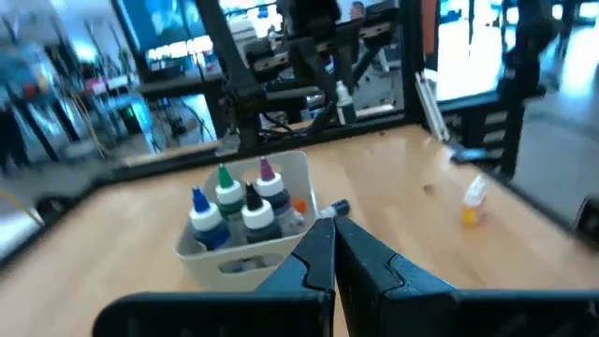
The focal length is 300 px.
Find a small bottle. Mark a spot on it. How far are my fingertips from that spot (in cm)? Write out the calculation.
Where the fingertips would meet: at (330, 224), depth ≈ 11.0 cm
Small bottle: at (346, 109), depth ≈ 33.5 cm
Ahead = object depth − fingertip depth = 33.5 − 11.0 = 22.5 cm
Right of the fingertips ≈ 3.9 cm
Down from the fingertips ≈ -8.8 cm
Total distance = √(ahead² + right² + down²) = √(22.5² + 3.9² + (-8.8)²) = 24.5 cm
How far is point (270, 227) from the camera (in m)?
0.281
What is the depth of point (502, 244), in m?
0.312
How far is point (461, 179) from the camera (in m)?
0.435
